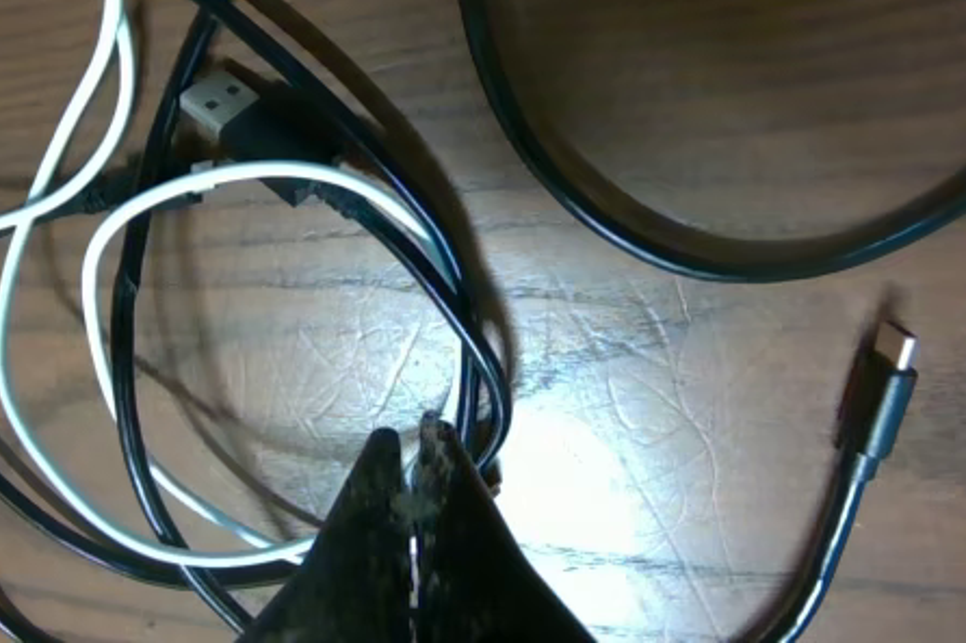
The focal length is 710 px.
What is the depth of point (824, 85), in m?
0.12
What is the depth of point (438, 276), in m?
0.14
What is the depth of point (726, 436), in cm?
14.5
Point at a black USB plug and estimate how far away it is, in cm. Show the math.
Position in the image: (880, 390)
Edges: (857, 454), (901, 327)
Size in the image = sqrt((901 - 857)**2 + (454 - 327)**2) = 134 px
Real size ~ 2.6 cm
Distance = focal length * real size / size in the image = 710 * 2.6 / 134 = 13.8 cm
